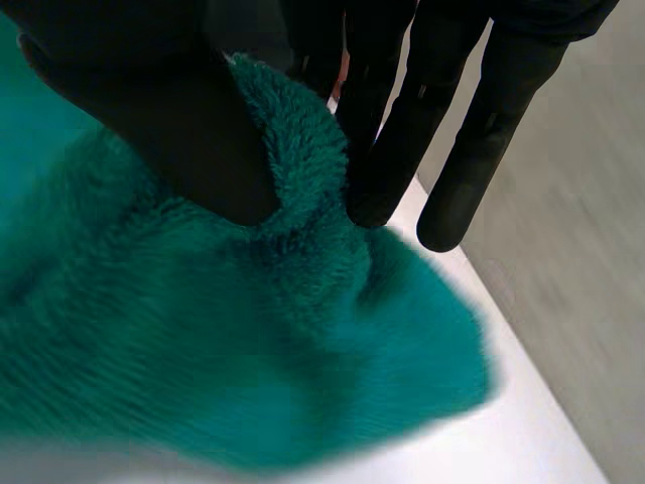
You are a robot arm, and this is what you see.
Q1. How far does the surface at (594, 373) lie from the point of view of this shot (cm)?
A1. 51.3 cm

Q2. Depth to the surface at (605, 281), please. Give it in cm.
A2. 51.4 cm

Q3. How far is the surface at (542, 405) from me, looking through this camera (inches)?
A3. 19.0 in

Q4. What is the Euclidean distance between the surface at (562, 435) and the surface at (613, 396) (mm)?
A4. 90 mm

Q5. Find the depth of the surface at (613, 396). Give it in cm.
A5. 49.8 cm

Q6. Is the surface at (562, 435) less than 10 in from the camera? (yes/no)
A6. no

